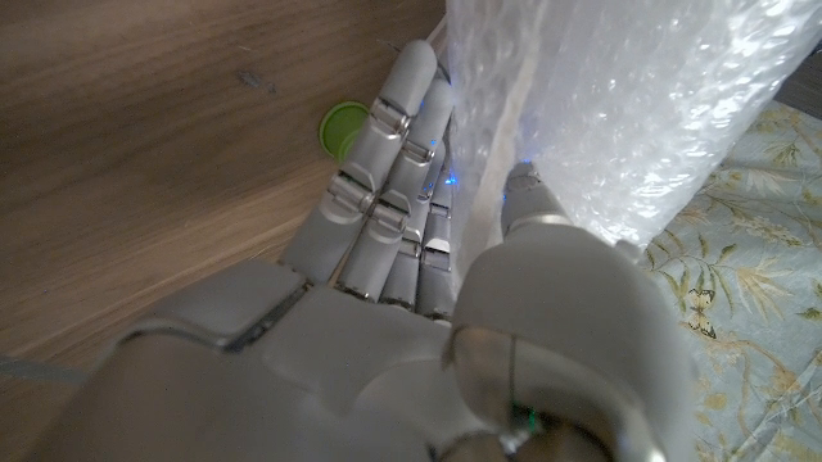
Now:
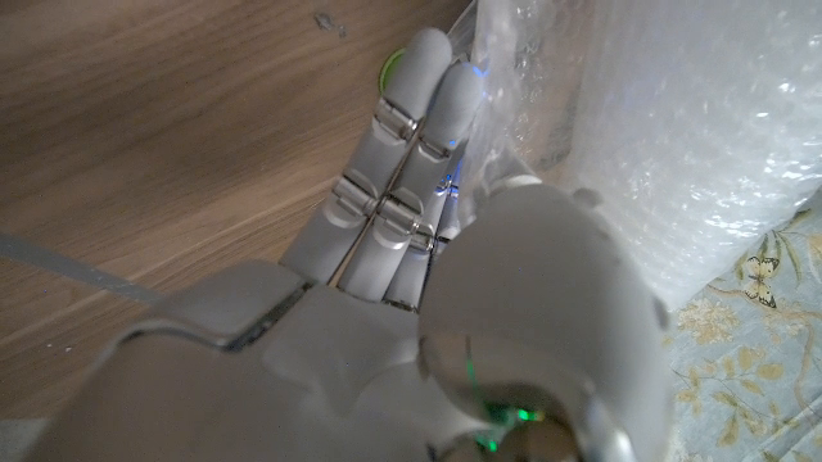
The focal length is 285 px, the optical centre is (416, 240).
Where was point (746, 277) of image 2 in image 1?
[689, 309]
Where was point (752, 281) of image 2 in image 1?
[693, 313]
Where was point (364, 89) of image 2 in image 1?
[301, 142]
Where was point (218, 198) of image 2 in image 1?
[132, 257]
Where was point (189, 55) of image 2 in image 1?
[83, 113]
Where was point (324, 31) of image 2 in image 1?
[250, 88]
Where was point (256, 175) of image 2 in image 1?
[178, 231]
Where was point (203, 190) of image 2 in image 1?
[111, 251]
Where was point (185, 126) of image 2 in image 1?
[82, 185]
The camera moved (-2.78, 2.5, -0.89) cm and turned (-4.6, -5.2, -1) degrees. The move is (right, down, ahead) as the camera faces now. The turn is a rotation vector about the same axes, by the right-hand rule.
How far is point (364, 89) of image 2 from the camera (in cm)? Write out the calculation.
In image 1: (301, 142)
Lens distortion: small, but non-square pixels can throw off triangulation
Depth ≈ 24.8 cm
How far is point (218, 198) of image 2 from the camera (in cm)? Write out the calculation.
In image 1: (132, 257)
Lens distortion: small
Corrected for the turn = (132, 257) rotated by (4.6, 5.2, 1) degrees = (180, 229)
Disparity in x = 180 − 218 = -38 px
Pixels from centre = 180 − 416 = -236 px
Depth = (focal length × move right − pixels from centre × move ahead) ÷ disparity = (285 × (-2.78) − (-236) × (-0.89)) ÷ (-38) = (-792.3 − 210.04) ÷ (-38) = -1002.34 ÷ (-38) = 26.4 cm
